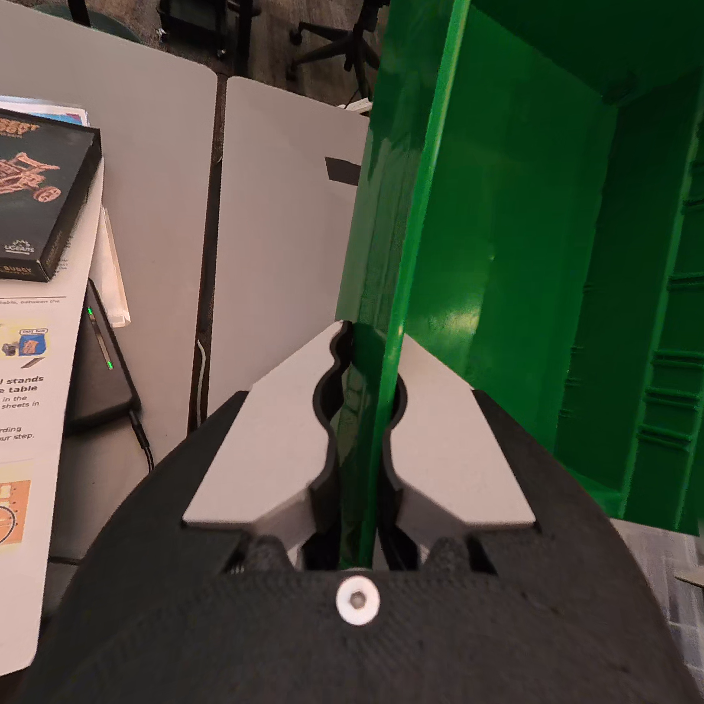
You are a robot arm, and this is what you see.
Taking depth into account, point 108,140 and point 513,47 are 0.421 metres apart.
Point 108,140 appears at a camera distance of 0.404 metres.
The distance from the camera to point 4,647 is 0.178 metres.
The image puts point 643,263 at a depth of 0.207 metres.
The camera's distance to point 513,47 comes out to 0.201 metres.
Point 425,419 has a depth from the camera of 0.084 metres.
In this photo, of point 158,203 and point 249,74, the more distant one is point 249,74.
